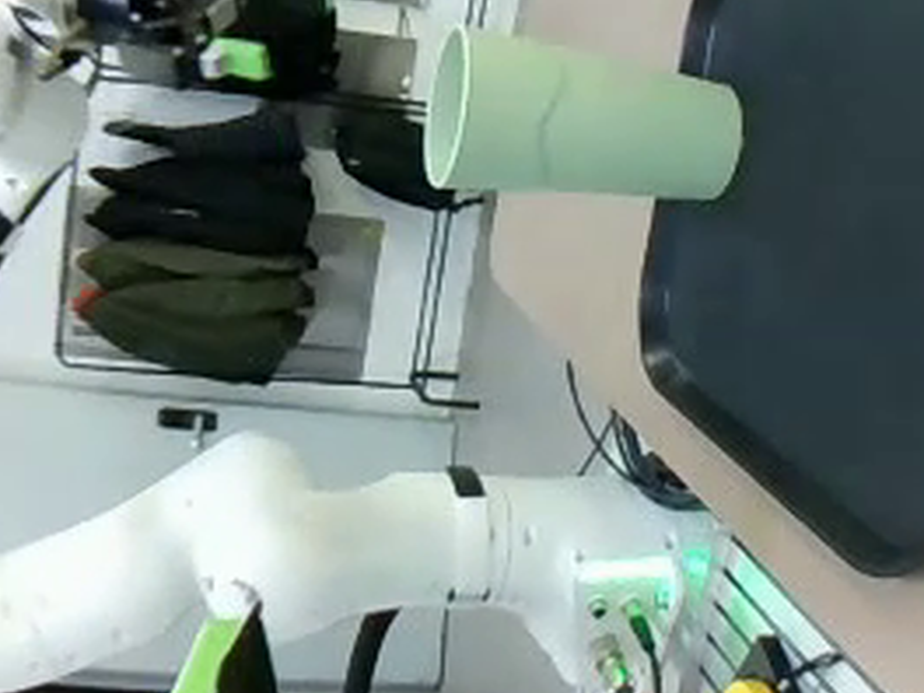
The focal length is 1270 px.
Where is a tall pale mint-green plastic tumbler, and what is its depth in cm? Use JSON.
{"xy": [526, 117], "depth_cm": 62.8}
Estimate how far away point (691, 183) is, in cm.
68.3
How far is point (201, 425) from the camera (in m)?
4.353
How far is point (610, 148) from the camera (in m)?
0.652
